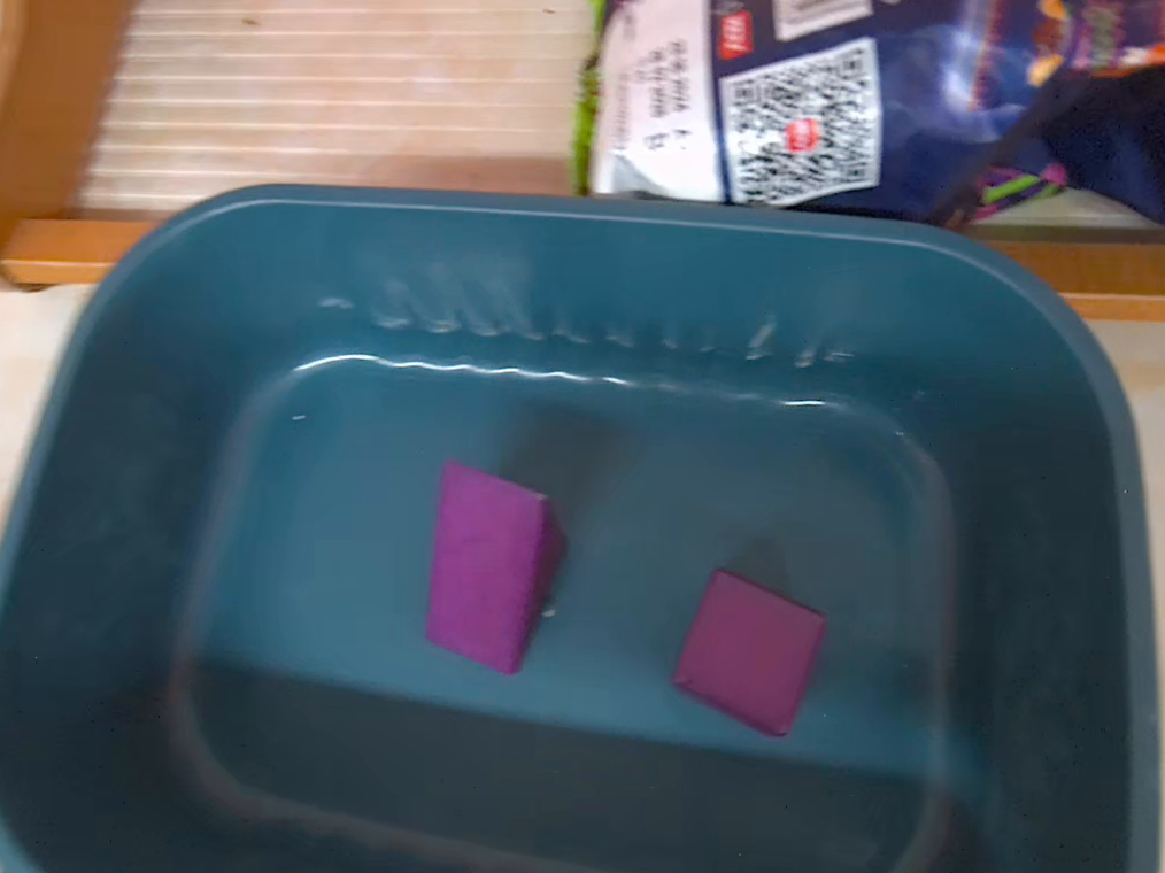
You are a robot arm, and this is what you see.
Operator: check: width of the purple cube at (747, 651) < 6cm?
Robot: Yes.
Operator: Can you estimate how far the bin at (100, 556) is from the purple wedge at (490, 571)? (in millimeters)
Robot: 104mm.
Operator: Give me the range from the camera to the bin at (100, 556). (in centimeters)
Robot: 20.4cm.
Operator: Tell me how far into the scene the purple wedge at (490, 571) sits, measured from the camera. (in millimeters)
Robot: 203mm.
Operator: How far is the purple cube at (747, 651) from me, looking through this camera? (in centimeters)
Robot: 18.7cm.
